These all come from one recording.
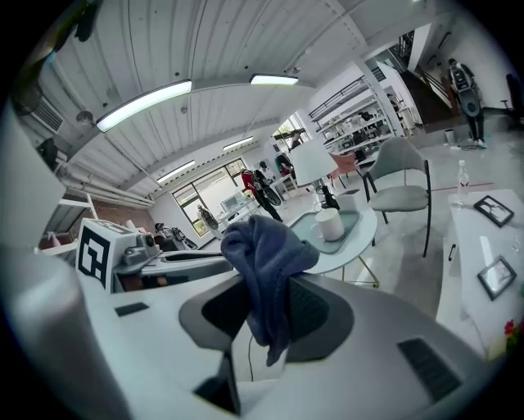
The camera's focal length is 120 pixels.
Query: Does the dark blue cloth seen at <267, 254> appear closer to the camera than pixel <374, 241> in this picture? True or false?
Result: true
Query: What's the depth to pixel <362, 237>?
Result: 33 centimeters or so.
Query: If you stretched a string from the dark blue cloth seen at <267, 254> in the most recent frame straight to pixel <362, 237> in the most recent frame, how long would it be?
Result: 39 centimeters or so.
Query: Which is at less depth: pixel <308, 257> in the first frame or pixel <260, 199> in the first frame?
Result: Should be pixel <308, 257> in the first frame.
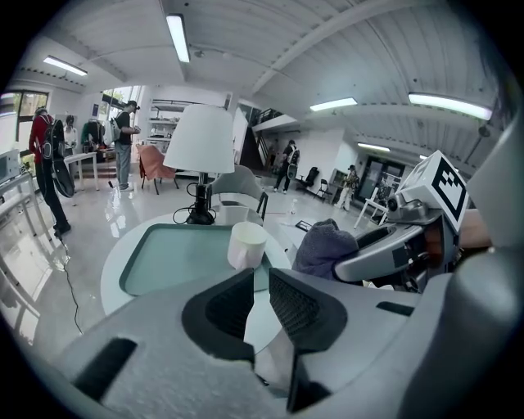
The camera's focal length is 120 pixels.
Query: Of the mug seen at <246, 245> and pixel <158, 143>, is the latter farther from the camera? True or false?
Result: true
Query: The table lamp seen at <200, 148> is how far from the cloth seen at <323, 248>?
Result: The distance is about 31 centimeters.
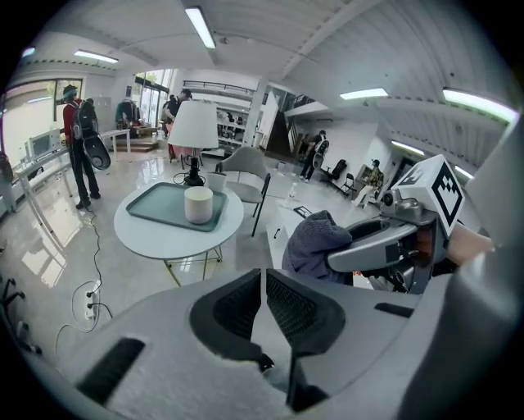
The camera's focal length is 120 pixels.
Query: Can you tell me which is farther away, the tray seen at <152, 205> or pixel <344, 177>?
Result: pixel <344, 177>
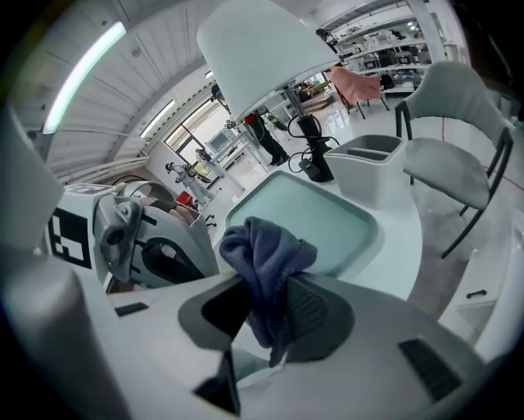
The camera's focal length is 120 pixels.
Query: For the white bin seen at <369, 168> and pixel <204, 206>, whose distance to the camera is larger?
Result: Pixel <204, 206> is further.
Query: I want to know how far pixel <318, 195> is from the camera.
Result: About 24 centimeters.
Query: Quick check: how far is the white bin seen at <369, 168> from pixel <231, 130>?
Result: Around 226 centimeters, point to point.
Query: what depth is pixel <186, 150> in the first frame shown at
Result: Maybe 288 centimeters.
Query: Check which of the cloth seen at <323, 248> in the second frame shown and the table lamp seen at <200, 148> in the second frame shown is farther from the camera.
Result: The table lamp is farther.
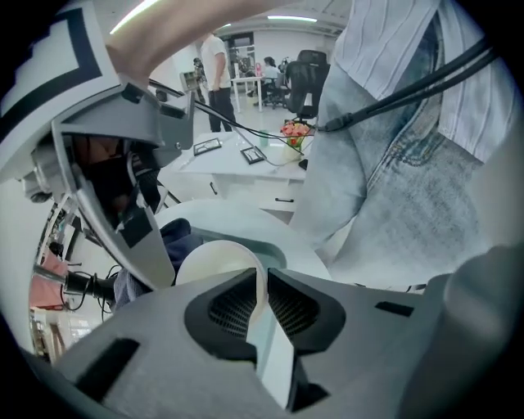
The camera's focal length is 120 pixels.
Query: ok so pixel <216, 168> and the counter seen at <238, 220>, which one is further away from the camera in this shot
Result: Pixel <216, 168> is further away.
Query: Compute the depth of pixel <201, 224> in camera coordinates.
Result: About 22 centimeters.
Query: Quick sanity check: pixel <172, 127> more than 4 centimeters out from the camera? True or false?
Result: true
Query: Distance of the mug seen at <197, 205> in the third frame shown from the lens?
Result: Around 33 centimeters.
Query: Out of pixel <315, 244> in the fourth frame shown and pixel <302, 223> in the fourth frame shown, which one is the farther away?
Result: The more distant is pixel <302, 223> in the fourth frame shown.
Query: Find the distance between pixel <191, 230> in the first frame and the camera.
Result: Around 422 centimeters.
